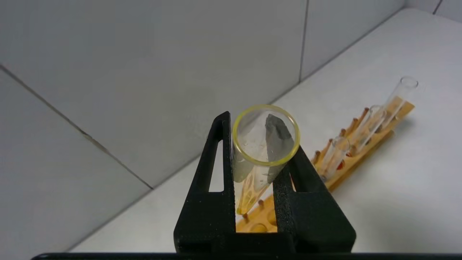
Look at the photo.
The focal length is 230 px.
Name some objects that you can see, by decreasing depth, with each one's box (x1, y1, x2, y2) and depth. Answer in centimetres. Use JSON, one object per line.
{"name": "glass test tube", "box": [381, 76, 418, 129], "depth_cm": 49.7}
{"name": "glass test tube", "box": [350, 105, 387, 156], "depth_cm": 37.0}
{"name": "glass test tube", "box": [318, 136, 350, 182], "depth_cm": 33.2}
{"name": "wooden test tube rack", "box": [236, 102, 414, 233], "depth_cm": 32.0}

